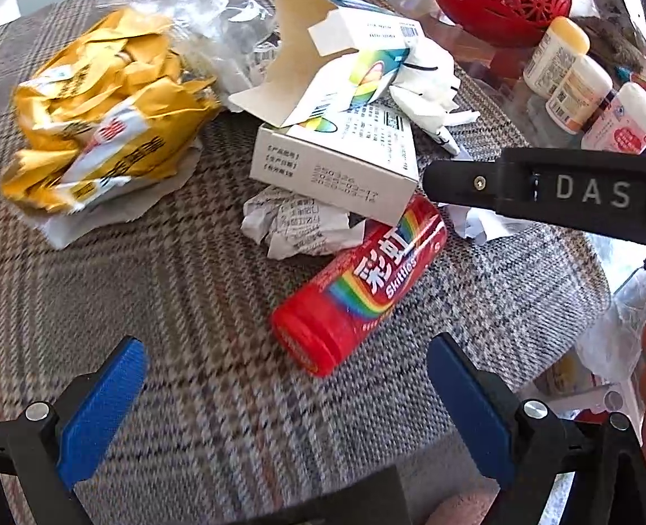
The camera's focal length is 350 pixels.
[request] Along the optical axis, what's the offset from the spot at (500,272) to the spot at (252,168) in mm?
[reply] -51 millimeters
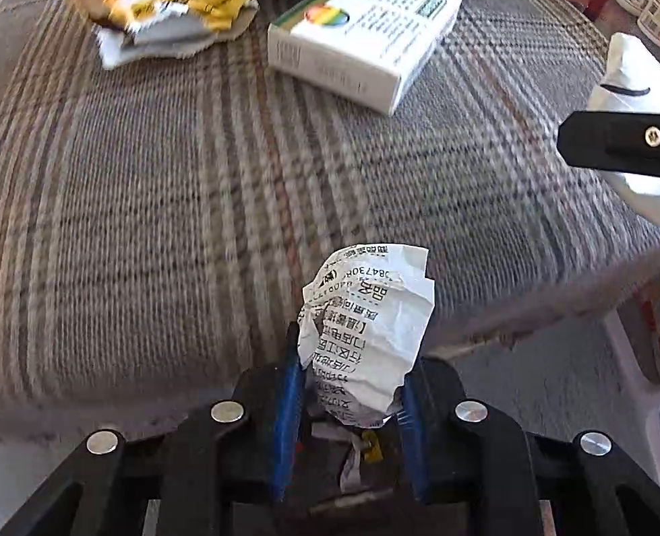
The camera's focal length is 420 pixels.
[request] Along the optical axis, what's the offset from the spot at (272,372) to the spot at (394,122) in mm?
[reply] 75 millimeters
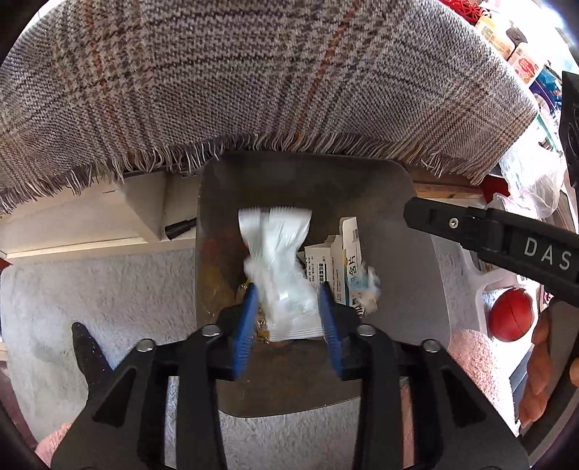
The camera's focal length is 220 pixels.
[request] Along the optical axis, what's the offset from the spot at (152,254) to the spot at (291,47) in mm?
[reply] -249 millimeters
